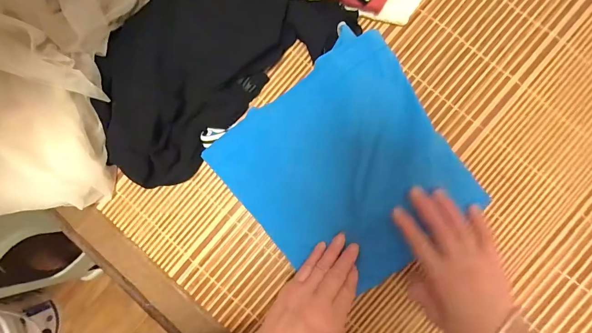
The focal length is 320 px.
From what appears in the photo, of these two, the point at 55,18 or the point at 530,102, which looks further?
the point at 530,102

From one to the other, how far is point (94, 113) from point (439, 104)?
1.380ft

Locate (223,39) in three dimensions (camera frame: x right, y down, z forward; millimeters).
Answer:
(-87, -153, 382)

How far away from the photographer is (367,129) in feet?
1.221

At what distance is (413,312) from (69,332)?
96.4cm

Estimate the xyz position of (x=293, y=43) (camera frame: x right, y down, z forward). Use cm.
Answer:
(-0.3, -15.9, 41.3)

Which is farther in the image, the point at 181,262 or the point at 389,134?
the point at 181,262

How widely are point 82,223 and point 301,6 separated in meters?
0.392

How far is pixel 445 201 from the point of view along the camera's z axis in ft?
1.155

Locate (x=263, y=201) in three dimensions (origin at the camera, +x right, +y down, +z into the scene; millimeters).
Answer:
(-40, 44, 393)

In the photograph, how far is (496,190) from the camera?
0.387 meters

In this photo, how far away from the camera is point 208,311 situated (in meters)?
0.396

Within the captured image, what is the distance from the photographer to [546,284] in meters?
0.390

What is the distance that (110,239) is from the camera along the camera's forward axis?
406 millimetres

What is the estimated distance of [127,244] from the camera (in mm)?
407

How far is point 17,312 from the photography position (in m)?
0.769

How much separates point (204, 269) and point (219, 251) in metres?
0.029

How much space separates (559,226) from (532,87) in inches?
6.83

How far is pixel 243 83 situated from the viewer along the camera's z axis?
1.292ft

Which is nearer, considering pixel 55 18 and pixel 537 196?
pixel 55 18

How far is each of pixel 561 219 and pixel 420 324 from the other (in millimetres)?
215
